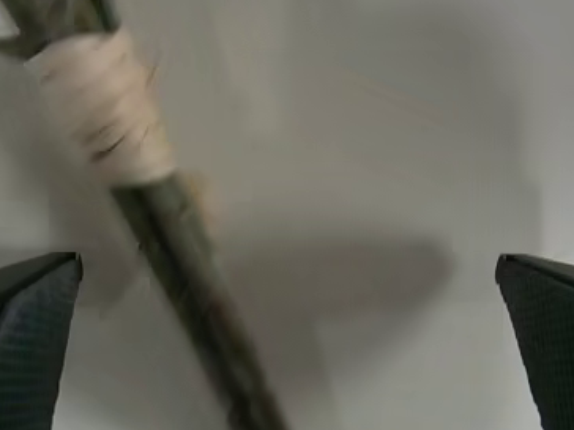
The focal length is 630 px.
Q1. Estimate the distance between the camera and pixel x=346, y=391. Use mm. Just the number.
A1. 111

Q2. So how far is pixel x=346, y=391 from pixel x=305, y=301, in mm? Just the number.
A2. 18

Q3. Is pixel x=347, y=404 more distant from the camera than 50 mm?
A3. Yes.

Q4. How far is pixel x=557, y=125 to pixel x=402, y=238, in mm? Just the number.
A4. 34

Q5. If I'm looking through this camera, how far away is pixel x=511, y=202, in mm? Just the number.
A5. 112

Q6. Find the real distance, not the image one, between pixel x=511, y=202 and pixel x=342, y=77. Use mm. Just the number.
A6. 37

